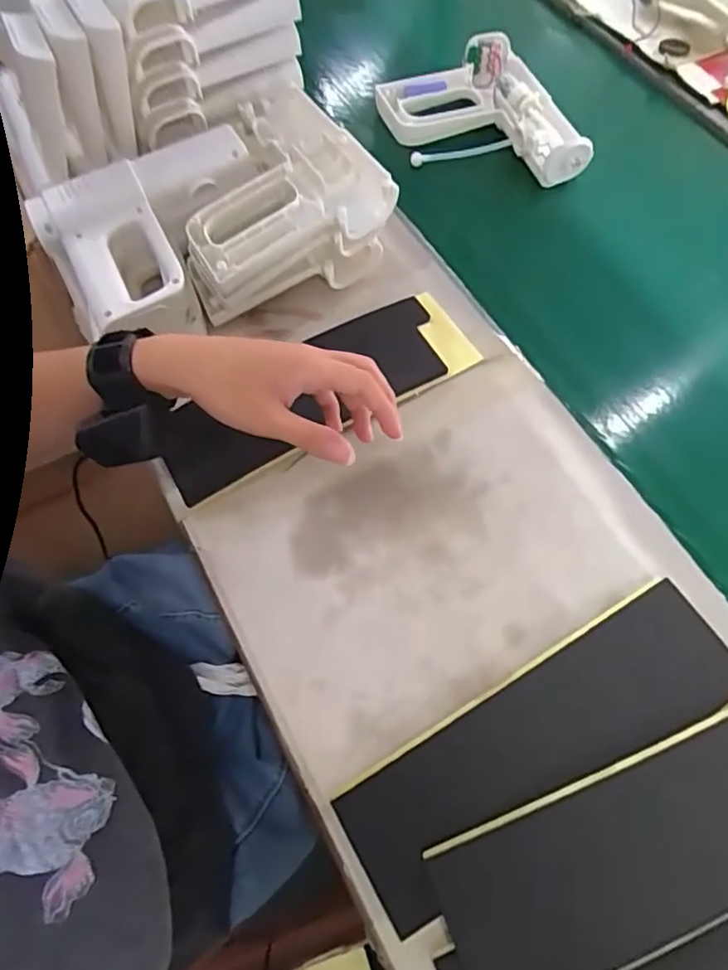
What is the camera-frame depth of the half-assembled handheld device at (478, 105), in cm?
71.3
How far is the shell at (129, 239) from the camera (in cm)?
56.3
